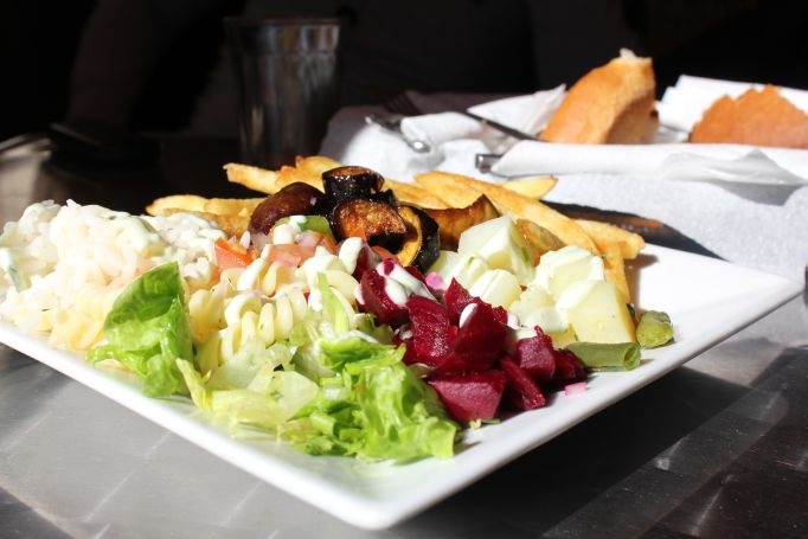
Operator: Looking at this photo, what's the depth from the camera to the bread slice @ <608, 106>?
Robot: about 753 mm
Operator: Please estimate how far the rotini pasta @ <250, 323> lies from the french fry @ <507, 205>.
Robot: about 175 mm
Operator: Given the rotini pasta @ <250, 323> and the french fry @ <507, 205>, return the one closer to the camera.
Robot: the rotini pasta
